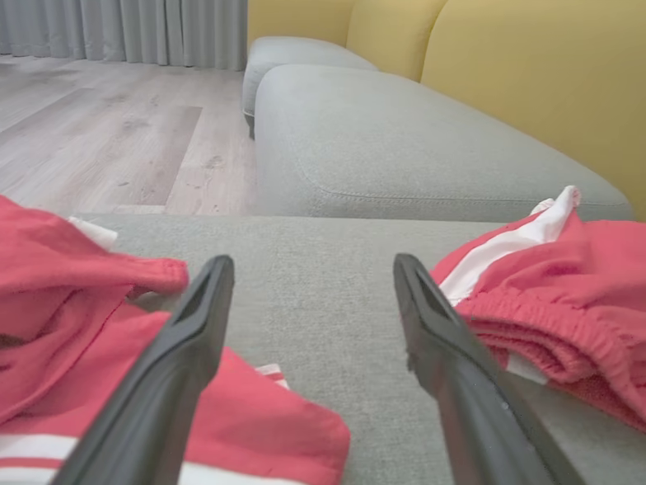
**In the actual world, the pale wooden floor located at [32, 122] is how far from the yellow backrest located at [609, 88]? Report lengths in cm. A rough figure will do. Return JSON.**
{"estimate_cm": 199}

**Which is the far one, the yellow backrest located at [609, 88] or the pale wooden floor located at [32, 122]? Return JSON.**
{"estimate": "pale wooden floor"}

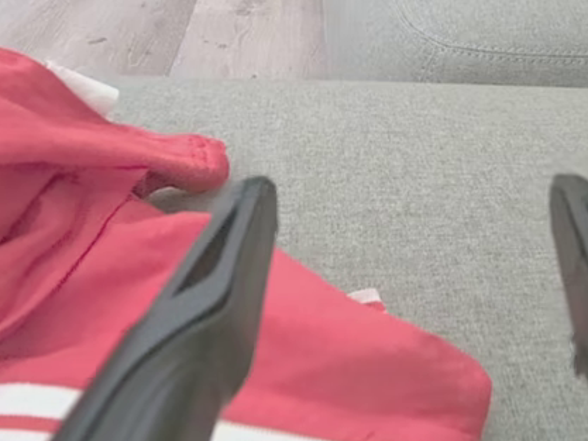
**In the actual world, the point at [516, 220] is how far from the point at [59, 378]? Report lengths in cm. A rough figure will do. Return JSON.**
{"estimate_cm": 16}

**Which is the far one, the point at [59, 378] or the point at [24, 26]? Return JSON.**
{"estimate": "point at [24, 26]"}

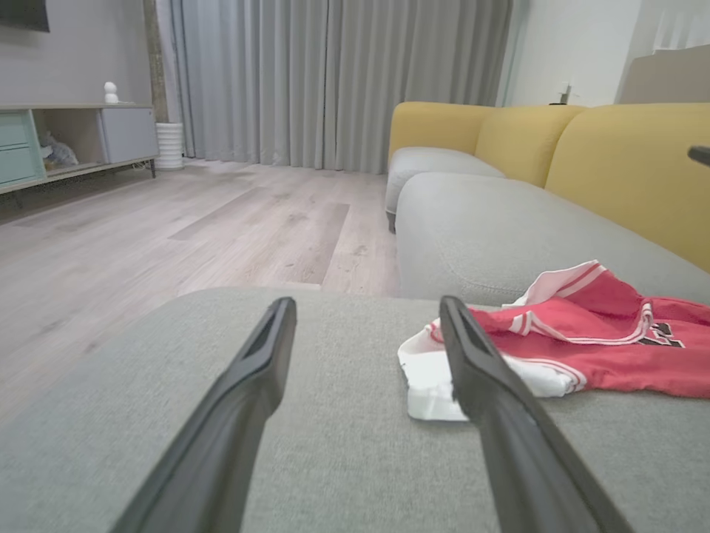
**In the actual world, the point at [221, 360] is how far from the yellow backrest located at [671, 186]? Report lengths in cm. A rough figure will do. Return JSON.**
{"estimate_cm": 106}

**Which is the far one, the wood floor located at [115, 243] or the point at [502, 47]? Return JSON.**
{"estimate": "point at [502, 47]"}

